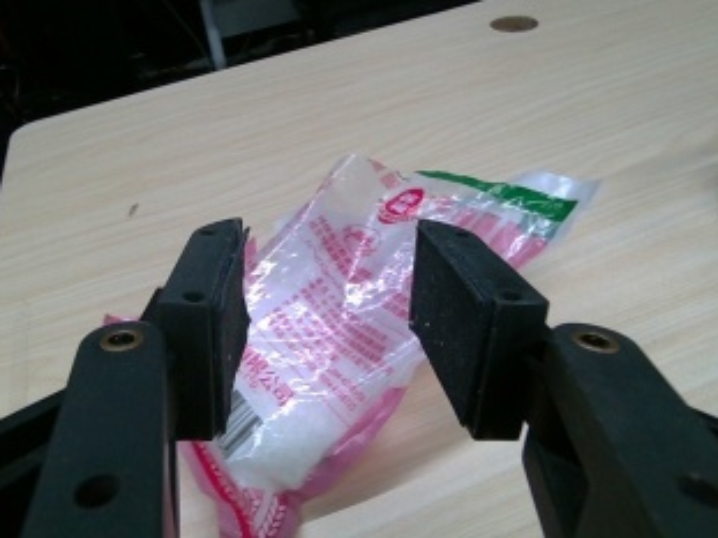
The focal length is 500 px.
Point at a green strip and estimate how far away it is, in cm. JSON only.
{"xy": [525, 197], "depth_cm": 23.5}
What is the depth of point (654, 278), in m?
0.274
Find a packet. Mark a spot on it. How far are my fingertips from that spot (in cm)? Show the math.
Where the fingertips would meet: pixel (340, 290), depth ≈ 11.2 cm
Packet: pixel (331, 359), depth ≈ 21.2 cm
Forward = object depth - fingertip depth = 21.2 - 11.2 = 10.0 cm
Right of the fingertips ≈ 0.5 cm
Down from the fingertips ≈ 3.5 cm
Total distance = √(forward² + right² + down²) = √(10.0² + 0.5² + 3.5²) = 10.6 cm
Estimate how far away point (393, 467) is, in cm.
21.8
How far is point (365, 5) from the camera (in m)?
1.206
